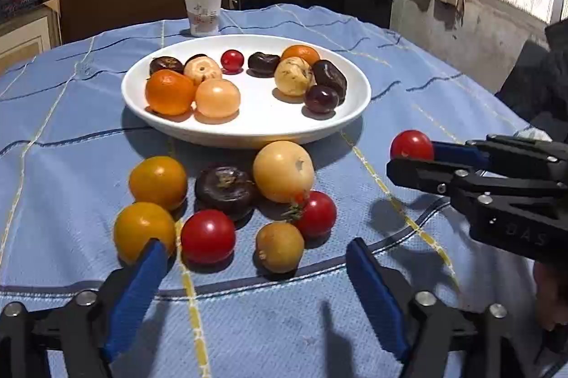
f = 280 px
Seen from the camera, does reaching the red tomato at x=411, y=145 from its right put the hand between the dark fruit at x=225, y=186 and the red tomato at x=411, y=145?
no
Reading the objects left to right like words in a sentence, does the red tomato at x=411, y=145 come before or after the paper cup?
after
